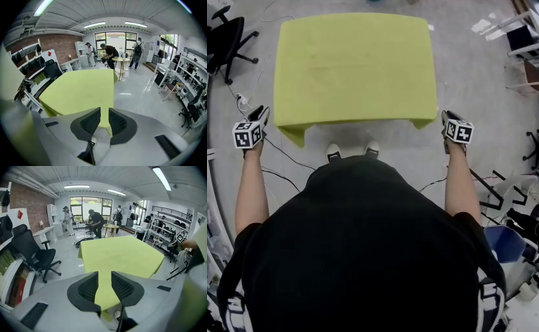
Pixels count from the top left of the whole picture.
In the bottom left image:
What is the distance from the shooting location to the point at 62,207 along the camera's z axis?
12.998 ft

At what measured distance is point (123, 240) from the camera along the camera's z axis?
852mm

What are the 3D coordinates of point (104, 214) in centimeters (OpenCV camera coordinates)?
(8.4, -436.9, 620.0)

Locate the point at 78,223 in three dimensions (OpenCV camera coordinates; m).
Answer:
(-2.964, -2.987, 5.707)

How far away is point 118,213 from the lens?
132.10 inches

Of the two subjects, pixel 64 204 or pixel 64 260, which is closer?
pixel 64 260

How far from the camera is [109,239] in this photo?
0.85 metres

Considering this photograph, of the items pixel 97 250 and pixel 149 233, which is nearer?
pixel 97 250

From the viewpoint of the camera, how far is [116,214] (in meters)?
3.45

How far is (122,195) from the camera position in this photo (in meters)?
4.48

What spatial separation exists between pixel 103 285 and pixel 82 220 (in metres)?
7.00

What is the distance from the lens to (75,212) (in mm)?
5076

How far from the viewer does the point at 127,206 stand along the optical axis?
239.14 inches

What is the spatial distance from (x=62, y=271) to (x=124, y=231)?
19.333 ft

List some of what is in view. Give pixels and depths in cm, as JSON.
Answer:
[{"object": "cloth", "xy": [118, 255], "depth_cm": 55.3}]

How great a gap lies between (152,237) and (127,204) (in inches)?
233.58

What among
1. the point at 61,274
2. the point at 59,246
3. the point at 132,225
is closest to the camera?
the point at 61,274

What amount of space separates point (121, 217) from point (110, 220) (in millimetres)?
2303
